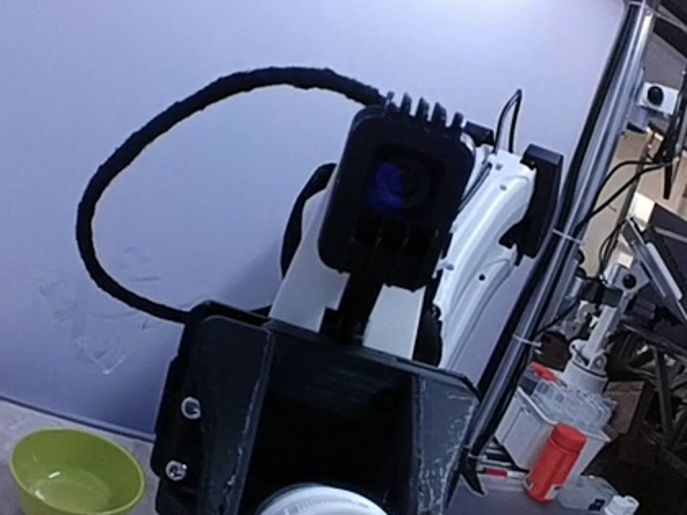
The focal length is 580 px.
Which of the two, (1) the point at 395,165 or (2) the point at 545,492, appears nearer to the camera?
(1) the point at 395,165

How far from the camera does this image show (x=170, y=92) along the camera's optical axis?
0.567 meters

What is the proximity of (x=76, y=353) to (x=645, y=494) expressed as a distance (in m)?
2.944

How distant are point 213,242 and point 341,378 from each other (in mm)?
477

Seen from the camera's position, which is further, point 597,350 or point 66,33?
point 597,350

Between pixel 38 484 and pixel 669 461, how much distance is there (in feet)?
10.787

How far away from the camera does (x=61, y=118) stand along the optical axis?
1.789 feet

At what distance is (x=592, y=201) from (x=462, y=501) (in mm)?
419

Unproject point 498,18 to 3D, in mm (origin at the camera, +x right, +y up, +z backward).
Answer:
(184, 281, -629)

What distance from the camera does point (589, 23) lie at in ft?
2.158

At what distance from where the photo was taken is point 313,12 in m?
0.579

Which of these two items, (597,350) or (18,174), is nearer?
(18,174)

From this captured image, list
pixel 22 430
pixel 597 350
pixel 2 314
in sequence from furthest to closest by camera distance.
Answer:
pixel 597 350 > pixel 2 314 > pixel 22 430

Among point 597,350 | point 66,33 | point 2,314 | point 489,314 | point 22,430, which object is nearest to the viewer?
point 22,430

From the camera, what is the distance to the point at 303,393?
0.169m

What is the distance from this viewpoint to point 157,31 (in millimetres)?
546

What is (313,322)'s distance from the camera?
0.191m

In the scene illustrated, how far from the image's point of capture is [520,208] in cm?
44.4

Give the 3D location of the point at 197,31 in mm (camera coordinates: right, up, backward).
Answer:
(-150, 234, -556)

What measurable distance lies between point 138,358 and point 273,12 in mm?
416

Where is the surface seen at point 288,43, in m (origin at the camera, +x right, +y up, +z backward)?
(-0.057, 0.227, -0.582)

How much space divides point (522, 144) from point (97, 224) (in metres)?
0.505

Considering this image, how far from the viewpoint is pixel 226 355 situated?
15.0cm
